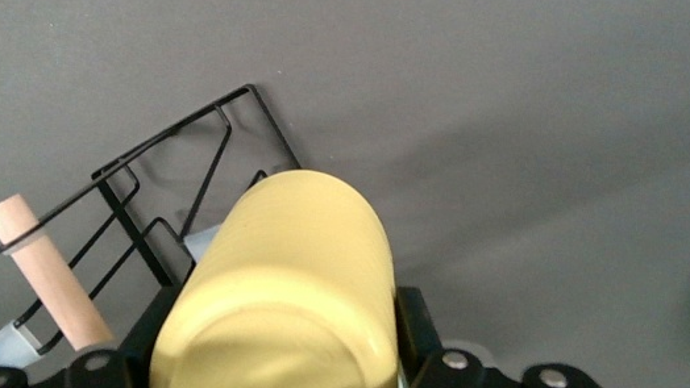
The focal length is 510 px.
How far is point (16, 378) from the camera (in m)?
0.108
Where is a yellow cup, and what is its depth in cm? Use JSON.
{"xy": [275, 358], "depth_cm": 11.4}
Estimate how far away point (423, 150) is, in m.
0.349
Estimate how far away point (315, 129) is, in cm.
35.0
